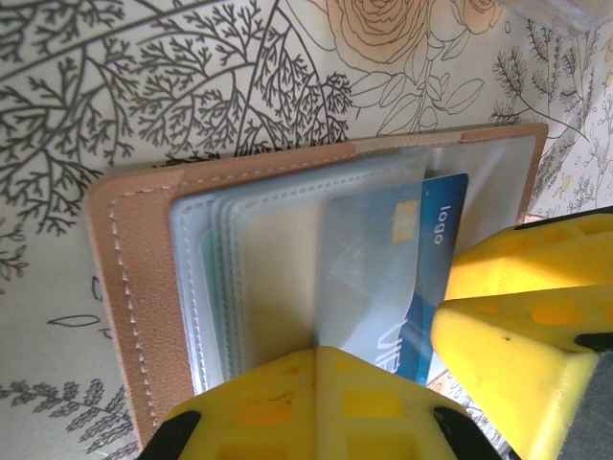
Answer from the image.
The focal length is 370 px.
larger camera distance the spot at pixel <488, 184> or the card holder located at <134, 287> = spot at pixel <488, 184>
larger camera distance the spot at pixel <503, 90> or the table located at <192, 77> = spot at pixel <503, 90>
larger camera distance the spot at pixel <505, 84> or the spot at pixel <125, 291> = spot at pixel <505, 84>
